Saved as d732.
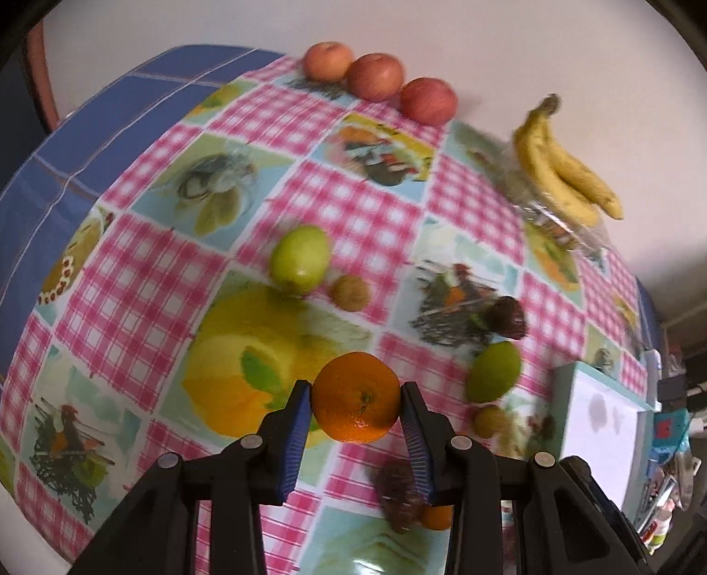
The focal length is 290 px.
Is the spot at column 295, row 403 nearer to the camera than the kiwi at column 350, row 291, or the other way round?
The spot at column 295, row 403
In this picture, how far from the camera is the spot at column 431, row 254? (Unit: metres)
About 0.236 metres
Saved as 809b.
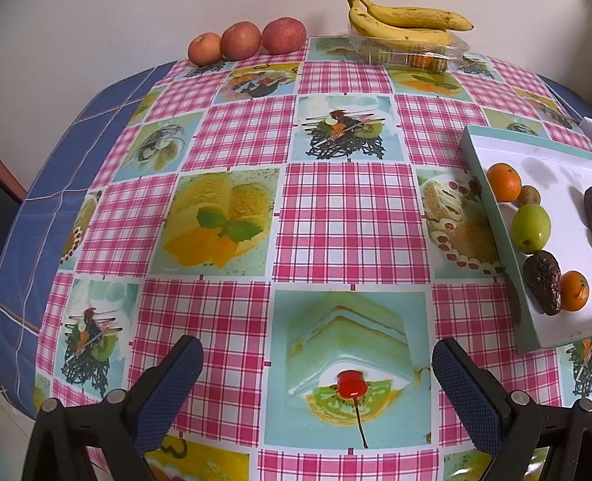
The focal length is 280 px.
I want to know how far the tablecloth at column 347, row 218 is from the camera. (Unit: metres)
About 0.225 metres
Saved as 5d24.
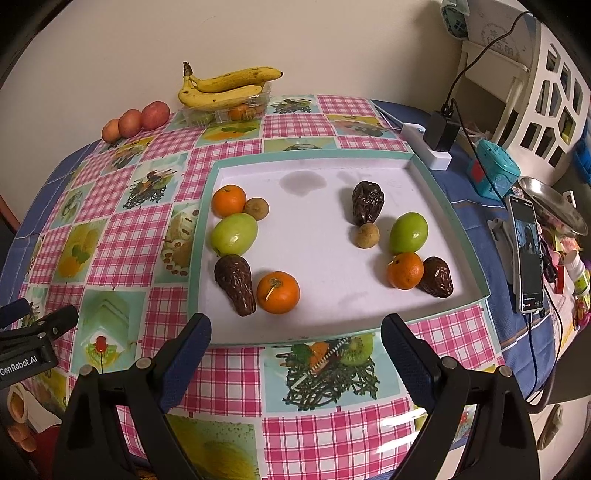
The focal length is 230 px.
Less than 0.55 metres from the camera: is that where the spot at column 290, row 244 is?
Yes
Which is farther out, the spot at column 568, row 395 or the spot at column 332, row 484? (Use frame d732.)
The spot at column 568, row 395
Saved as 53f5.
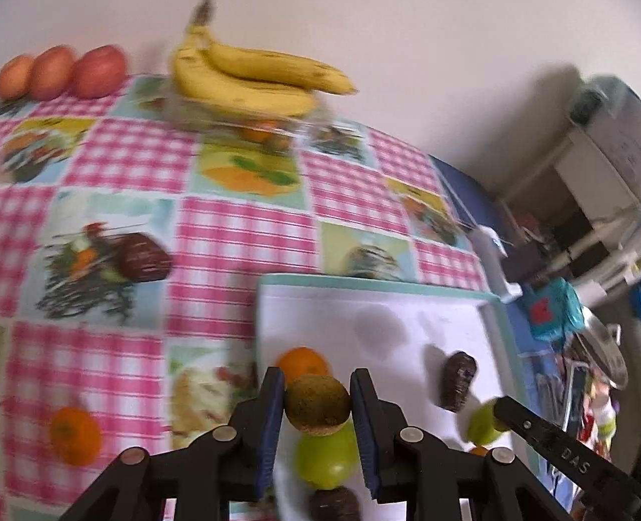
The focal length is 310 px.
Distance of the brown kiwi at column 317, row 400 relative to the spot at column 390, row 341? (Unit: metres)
About 0.167 metres
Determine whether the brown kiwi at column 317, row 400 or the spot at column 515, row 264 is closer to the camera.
The brown kiwi at column 317, row 400
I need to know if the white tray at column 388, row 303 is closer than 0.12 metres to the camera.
No
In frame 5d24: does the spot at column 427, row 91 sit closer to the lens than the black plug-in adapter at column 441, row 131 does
No
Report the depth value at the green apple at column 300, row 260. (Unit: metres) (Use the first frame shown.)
About 0.169 metres
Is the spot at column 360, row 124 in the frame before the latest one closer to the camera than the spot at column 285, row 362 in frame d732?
No
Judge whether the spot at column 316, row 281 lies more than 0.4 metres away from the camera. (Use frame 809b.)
No
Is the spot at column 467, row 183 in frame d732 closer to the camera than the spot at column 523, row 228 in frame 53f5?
Yes
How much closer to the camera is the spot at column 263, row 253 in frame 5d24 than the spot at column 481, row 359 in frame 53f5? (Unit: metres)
0.072 metres
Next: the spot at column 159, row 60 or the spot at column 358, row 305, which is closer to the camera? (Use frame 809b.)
The spot at column 358, row 305
